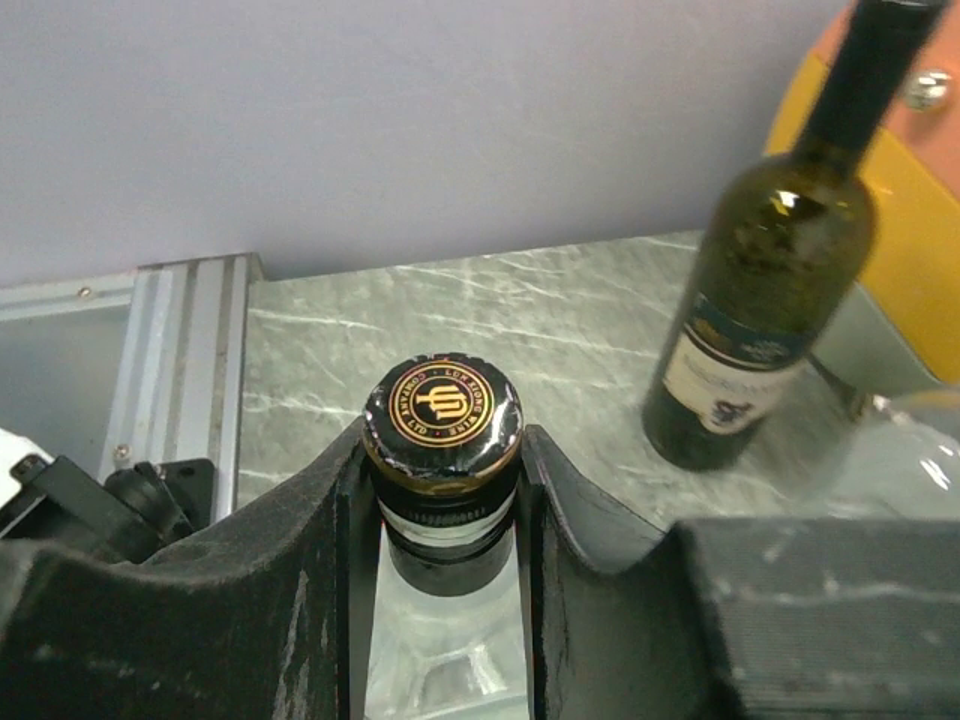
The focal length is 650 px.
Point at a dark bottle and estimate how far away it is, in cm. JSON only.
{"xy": [783, 251], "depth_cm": 28.8}
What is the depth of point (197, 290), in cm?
52.8
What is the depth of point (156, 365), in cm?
48.3
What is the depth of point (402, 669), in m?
0.36
